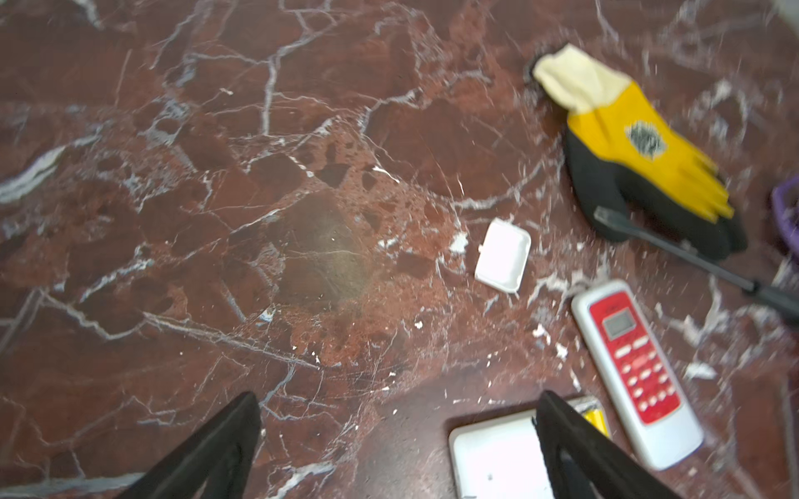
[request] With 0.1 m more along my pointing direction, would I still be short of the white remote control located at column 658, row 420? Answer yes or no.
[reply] no
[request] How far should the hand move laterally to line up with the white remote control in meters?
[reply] right: 0.209
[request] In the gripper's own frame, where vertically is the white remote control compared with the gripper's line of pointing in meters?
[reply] down: 0.126
